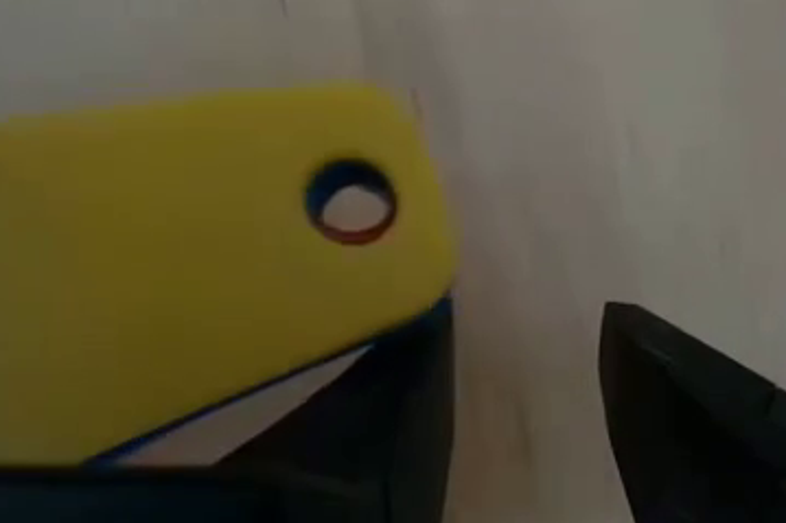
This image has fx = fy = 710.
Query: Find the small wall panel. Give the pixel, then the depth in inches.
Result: No small wall panel in view, so I can't say.
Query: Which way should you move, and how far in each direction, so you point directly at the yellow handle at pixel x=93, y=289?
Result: To point right at the yellow handle at pixel x=93, y=289, I need to shift 1.6 inches to the left and 1.2 inches up.
